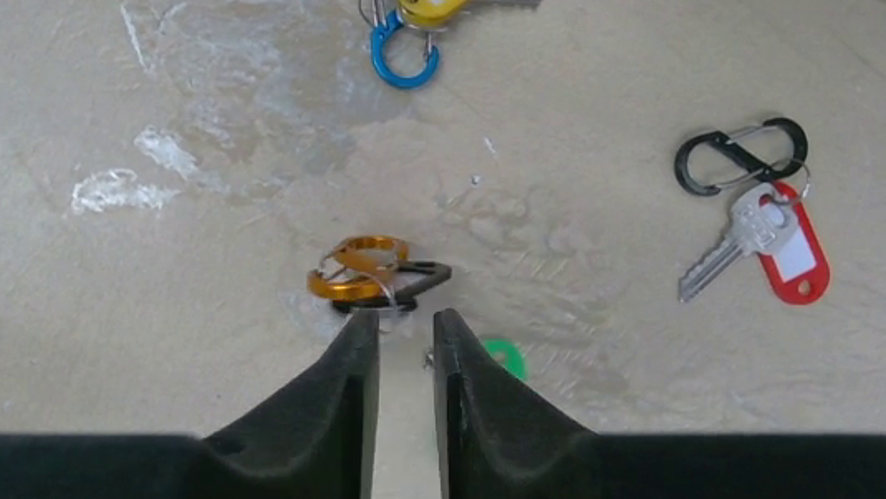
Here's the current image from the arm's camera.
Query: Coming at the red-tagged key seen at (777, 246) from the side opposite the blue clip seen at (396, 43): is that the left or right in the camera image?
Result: Right.
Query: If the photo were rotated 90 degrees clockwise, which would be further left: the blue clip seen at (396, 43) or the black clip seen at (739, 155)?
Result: The black clip.
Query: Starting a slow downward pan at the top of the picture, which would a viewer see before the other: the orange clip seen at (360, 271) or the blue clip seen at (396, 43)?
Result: The blue clip.
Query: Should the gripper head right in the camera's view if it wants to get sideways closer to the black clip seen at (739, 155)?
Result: Yes.
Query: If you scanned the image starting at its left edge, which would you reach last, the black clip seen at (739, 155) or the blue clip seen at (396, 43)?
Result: The black clip.
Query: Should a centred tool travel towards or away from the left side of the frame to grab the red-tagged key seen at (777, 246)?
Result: Away from.
